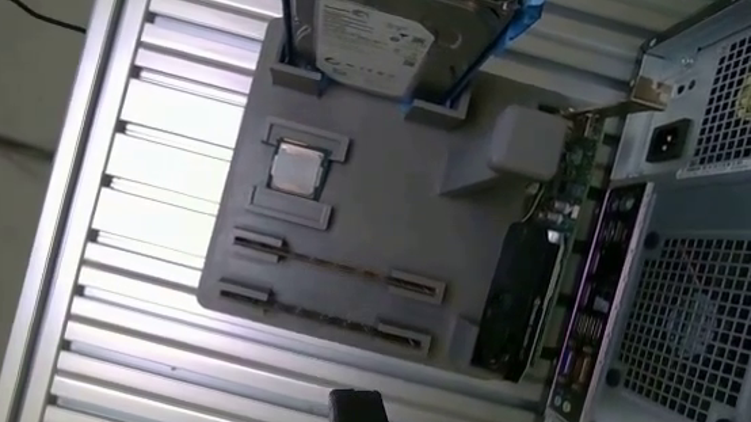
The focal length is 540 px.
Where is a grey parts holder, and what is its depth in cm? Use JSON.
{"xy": [366, 259], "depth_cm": 36.9}
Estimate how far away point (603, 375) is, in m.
0.318
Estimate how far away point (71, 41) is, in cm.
115.5
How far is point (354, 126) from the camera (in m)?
0.367
